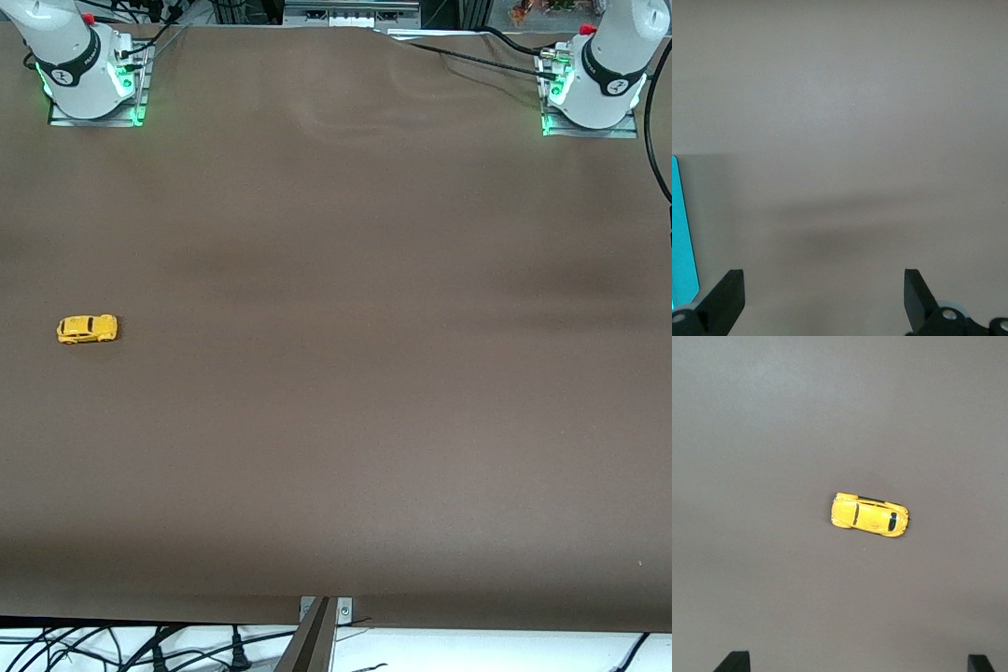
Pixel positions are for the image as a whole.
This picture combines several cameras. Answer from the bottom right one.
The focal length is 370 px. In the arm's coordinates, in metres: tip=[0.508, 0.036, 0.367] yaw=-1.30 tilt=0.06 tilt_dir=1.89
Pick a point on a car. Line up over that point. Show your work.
Car: at (870, 514)
Where the gripper would land: (892, 538)
Gap right in the picture ≈ -0.028 m
Gap up in the picture ≈ 0.038 m
Picture right, in the arm's axes = (cos(yaw), sin(yaw)) = (cos(-1.30), sin(-1.30)) = (0.267, -0.964)
Picture up, in the arm's axes = (-sin(yaw), cos(yaw)) = (0.964, 0.267)
Move = gap right · picture right + gap up · picture up = -0.028 · (0.267, -0.964) + 0.038 · (0.964, 0.267) = (0.029, 0.037) m
Target = tip + move = (0.508, 0.036) + (0.029, 0.037) = (0.537, 0.073) m
Distance to move = √(0.029² + 0.037²) = 0.047 m
Lined up before moving (within 0.02 m)? 0.047 ≥ 0.02, so no
